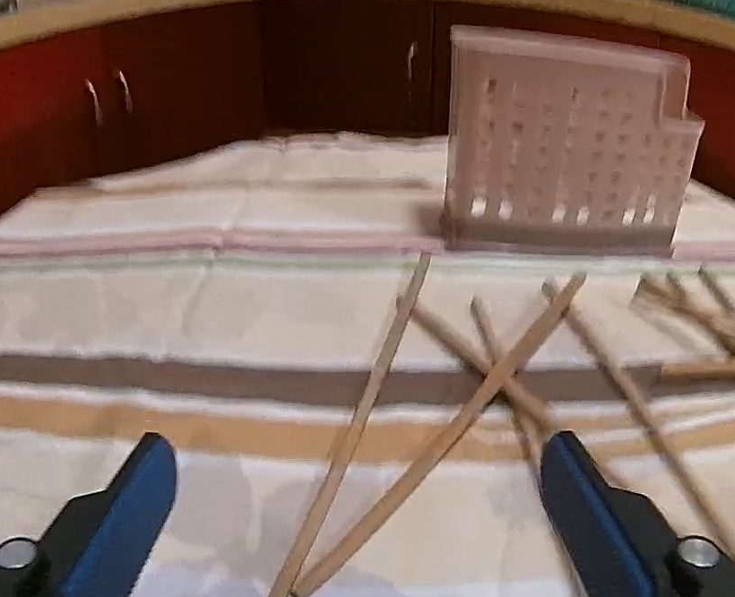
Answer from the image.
> Where along the depth axis is the spot at pixel (127,423), counting from the camera in mm? Reply in plain English.
The depth of the spot at pixel (127,423) is 240 millimetres.
> Tell me the distance from the viewpoint to the spot at pixel (618,515). Use mm. Reply in plain English.
From the viewpoint of this photo, the spot at pixel (618,515) is 82 millimetres away.
> Say the depth of the chopsticks seen at (350,435). Use mm. Reply in plain English.
Along the camera's viewing axis, the chopsticks seen at (350,435) is 241 millimetres out.
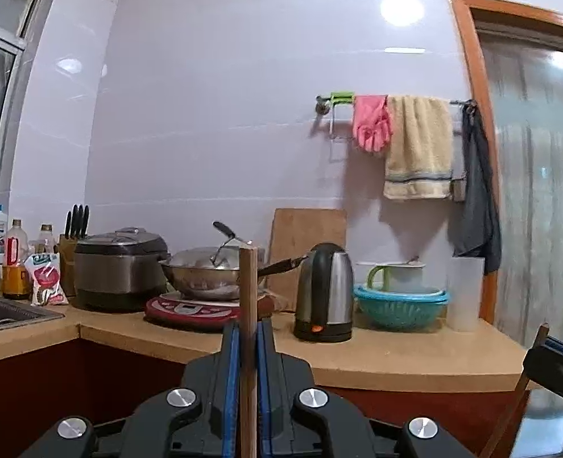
> Where along the depth axis is the L-shaped counter seen at (391,360), counting from the camera in mm? Reply in plain English.
The depth of the L-shaped counter seen at (391,360) is 667 millimetres.
> Tell me the distance from the viewpoint to the spot at pixel (189,160). Use mm. Reply in plain English.
From the viewpoint of this photo, the spot at pixel (189,160) is 1355 millimetres away.
> Say the depth of the spot at pixel (128,211). Use mm. Reply in plain English.
Along the camera's viewing axis, the spot at pixel (128,211) is 1408 millimetres out.
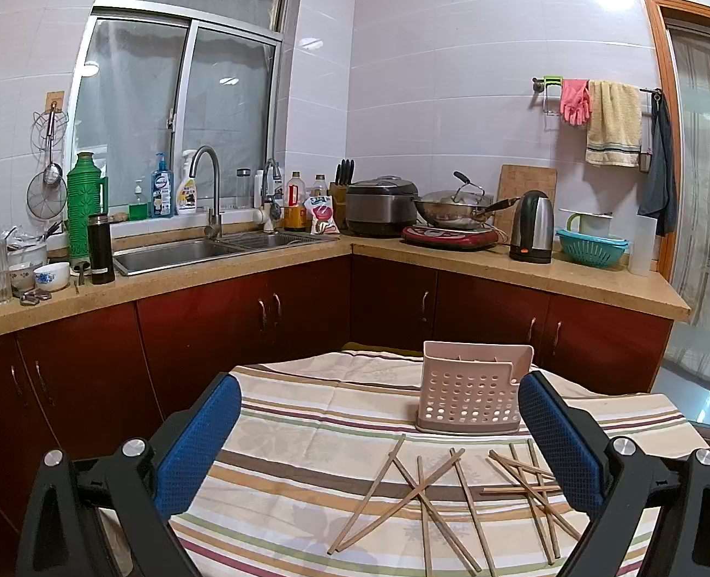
> Where along the depth axis is the kettle seen at (534,227), counting from the camera in mm? Reply in plain English.
The depth of the kettle seen at (534,227) is 927 millimetres.
> Tell me the distance from the viewpoint to the pink perforated utensil holder seen at (471,396). Use mm. Reply in plain English.
From the viewpoint of this photo, the pink perforated utensil holder seen at (471,396) is 480 millimetres away.
> Say the depth of the striped tablecloth seen at (299,454). Use mm. Reply in plain English.
Along the camera's viewing axis, the striped tablecloth seen at (299,454) is 465 millimetres out.
